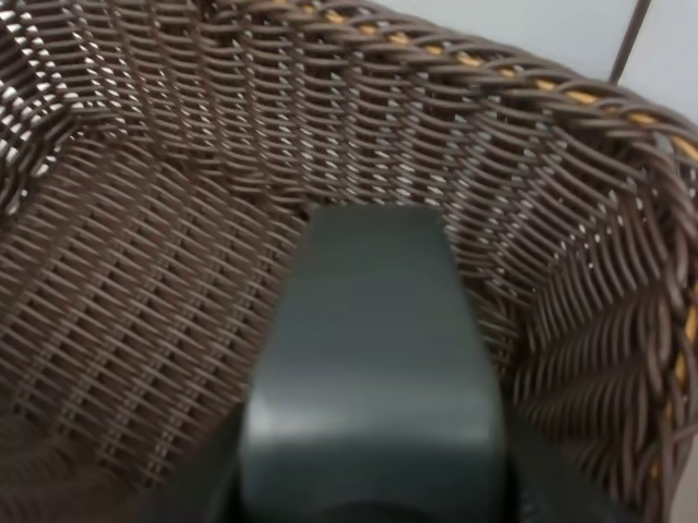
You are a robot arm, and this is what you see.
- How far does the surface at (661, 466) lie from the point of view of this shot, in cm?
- 9.8 cm.
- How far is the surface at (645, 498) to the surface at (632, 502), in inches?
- 0.2 in.
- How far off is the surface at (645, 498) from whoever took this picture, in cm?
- 10.2 cm.
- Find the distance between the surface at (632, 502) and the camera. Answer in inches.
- 4.2 in.
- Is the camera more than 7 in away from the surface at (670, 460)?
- No.
